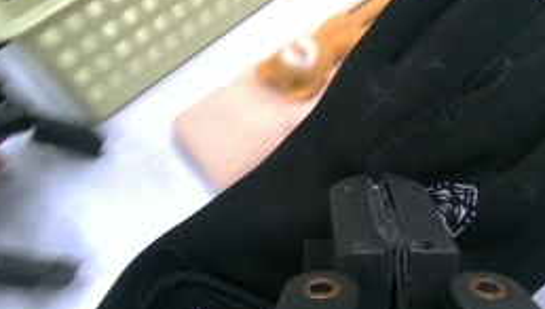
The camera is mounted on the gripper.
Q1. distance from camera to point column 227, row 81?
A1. Its depth is about 12.9 inches.

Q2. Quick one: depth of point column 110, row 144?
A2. The depth is 12.7 inches.

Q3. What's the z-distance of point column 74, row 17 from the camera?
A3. 11.2 inches, roughly.

